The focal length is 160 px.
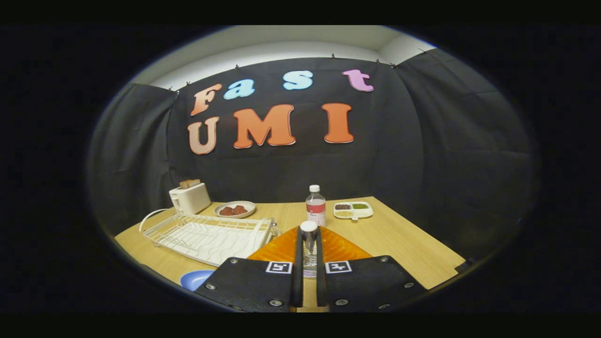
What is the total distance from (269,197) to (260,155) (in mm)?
304

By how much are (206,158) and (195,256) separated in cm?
73.7

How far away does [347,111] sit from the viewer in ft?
2.30

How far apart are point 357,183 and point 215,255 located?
0.75 metres

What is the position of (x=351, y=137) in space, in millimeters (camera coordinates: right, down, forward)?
(217, -271, 738)

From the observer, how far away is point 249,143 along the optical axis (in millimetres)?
747

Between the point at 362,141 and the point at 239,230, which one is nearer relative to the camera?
the point at 239,230

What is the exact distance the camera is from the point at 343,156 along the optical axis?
761mm

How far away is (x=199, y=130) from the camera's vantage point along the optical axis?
2.386 feet

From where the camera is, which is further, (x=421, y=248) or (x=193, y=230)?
(x=193, y=230)

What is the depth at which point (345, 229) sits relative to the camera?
0.44m

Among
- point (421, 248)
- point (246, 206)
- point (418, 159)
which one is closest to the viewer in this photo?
point (421, 248)

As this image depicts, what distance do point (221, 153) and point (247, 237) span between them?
63.3cm

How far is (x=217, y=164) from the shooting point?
77.6cm

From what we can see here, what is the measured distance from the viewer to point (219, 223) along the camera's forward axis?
467 mm

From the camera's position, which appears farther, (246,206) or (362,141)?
(362,141)

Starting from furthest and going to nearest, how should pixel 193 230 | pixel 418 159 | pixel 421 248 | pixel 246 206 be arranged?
pixel 418 159 → pixel 246 206 → pixel 193 230 → pixel 421 248

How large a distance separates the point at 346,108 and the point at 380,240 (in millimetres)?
793

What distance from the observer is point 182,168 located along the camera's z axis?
2.590 feet

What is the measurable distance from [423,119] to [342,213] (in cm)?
80.9

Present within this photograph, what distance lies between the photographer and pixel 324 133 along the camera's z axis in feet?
2.40

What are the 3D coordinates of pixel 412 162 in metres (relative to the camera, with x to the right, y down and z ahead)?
(0.593, -0.122, 0.747)

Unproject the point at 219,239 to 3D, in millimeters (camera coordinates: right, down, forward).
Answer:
(-262, 239, 358)
